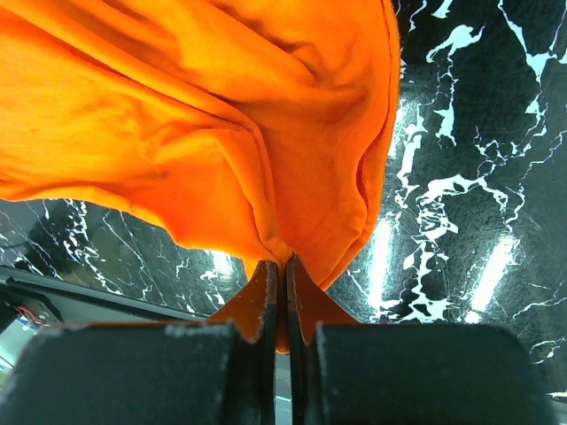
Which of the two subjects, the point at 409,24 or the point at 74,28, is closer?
the point at 409,24

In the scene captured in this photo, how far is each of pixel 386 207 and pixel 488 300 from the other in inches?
4.25

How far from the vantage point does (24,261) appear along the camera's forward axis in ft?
1.459

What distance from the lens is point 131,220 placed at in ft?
1.020

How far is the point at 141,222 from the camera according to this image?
1.016ft

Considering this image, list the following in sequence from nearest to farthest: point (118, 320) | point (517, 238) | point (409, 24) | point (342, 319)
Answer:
point (342, 319) < point (409, 24) < point (517, 238) < point (118, 320)

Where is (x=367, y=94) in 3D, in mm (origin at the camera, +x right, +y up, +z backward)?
(38, 58, -164)

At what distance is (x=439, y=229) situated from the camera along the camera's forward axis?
8.60 inches

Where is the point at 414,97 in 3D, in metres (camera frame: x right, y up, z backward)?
(0.063, 0.059, -0.171)

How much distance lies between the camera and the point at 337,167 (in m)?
0.176

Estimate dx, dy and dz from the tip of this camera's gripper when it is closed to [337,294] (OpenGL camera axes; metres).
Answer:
(0.044, -0.047, -0.144)

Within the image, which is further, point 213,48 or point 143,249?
point 143,249

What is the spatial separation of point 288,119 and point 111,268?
303mm

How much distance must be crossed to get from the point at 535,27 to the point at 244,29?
0.404ft

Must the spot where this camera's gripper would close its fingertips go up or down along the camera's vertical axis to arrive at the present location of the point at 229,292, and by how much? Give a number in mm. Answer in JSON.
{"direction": "down", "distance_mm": 56}

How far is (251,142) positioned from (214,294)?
0.212 meters

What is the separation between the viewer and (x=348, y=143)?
0.171 meters

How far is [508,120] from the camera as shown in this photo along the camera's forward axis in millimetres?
165

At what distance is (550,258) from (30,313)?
665 millimetres

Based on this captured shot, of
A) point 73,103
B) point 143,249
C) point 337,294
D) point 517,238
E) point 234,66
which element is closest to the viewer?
point 234,66

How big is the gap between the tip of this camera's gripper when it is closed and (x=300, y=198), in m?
0.045

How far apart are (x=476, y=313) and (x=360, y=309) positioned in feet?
0.292

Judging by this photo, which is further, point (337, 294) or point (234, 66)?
point (337, 294)

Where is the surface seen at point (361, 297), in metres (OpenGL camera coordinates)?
(0.061, -0.067, -0.286)

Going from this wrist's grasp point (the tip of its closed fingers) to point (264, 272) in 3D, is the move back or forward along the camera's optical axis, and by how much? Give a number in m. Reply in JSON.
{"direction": "back", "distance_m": 0.032}

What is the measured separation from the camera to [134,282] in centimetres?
39.0

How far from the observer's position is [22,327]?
59.9cm
